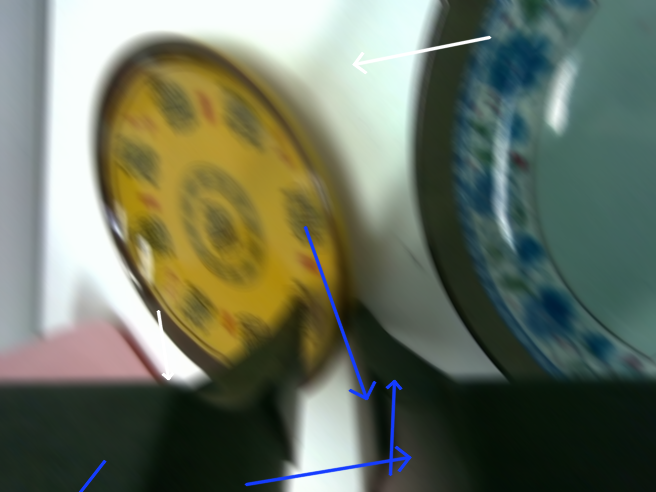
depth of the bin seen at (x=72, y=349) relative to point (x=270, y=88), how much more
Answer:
0.133 m
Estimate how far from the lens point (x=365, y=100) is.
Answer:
0.118 m
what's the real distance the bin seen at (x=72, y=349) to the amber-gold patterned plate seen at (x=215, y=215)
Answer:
0.181 m
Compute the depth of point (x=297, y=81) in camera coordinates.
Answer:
0.130 m
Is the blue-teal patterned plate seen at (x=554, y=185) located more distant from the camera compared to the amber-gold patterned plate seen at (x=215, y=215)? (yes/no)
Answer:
No
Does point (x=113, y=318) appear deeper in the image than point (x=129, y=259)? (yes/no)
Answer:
Yes
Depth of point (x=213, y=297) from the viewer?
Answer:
0.178 m
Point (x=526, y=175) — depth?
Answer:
0.095 m
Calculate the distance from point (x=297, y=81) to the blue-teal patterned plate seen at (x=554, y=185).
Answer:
0.083 m
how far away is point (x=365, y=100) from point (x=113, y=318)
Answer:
0.278 m
